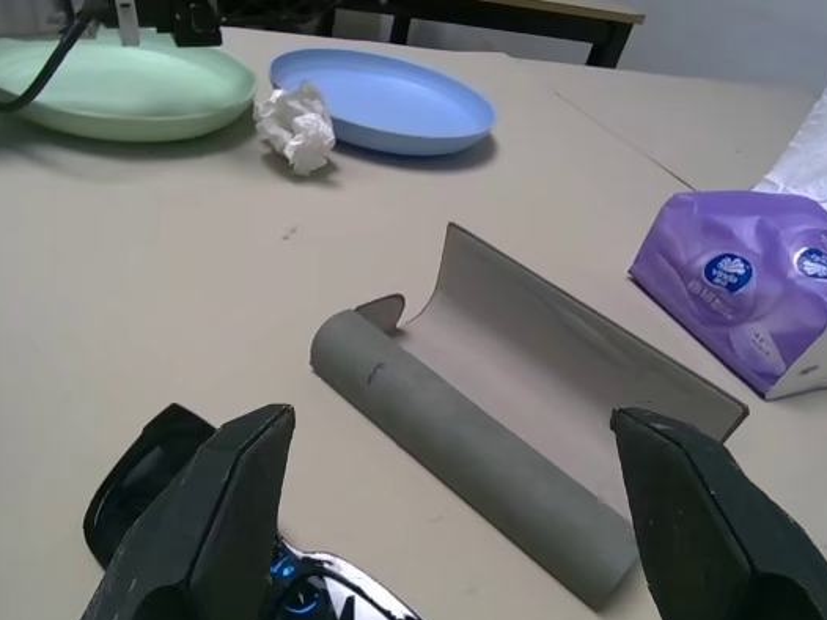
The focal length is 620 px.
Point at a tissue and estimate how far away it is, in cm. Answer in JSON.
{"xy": [293, 118], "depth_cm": 40.4}
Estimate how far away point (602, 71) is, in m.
0.852
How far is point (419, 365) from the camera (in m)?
0.251
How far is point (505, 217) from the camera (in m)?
0.430
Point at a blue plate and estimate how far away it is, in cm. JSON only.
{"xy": [393, 106], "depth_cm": 53.3}
